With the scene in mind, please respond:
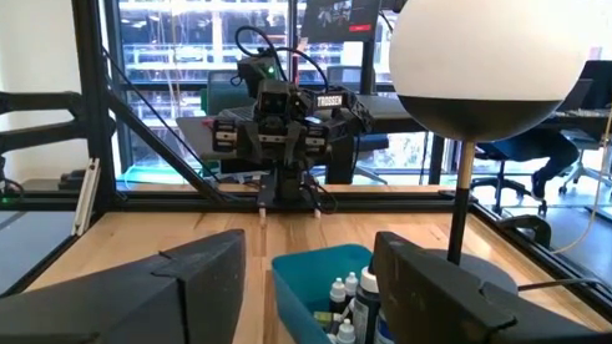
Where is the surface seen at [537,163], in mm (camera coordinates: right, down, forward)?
(1826, -63, 3321)

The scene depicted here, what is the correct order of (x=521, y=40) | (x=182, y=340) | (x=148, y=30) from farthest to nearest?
(x=148, y=30) → (x=521, y=40) → (x=182, y=340)

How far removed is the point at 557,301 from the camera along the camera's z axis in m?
0.528

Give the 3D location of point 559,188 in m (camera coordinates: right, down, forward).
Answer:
(2.086, 0.141, 3.480)

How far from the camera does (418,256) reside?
89 millimetres

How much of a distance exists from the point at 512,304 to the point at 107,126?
777mm

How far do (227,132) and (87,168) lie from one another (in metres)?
0.311

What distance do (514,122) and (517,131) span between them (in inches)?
0.85

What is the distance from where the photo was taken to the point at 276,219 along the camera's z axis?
754 millimetres

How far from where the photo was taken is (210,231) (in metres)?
0.696

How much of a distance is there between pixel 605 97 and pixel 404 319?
3.370m

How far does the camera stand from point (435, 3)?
15.95 inches

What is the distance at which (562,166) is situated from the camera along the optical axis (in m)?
3.006

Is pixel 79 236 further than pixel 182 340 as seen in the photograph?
Yes

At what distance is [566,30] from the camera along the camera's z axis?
0.387m

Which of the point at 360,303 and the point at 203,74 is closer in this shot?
the point at 360,303

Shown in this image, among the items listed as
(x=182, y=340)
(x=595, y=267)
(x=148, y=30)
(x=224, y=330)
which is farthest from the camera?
(x=148, y=30)

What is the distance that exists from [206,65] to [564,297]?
314.6 centimetres

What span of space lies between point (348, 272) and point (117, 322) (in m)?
0.487

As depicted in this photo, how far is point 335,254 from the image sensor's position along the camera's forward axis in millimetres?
505

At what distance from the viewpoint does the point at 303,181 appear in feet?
2.676

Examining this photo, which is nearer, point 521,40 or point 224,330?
point 224,330

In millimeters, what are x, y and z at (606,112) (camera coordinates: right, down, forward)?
(1853, -366, 2628)
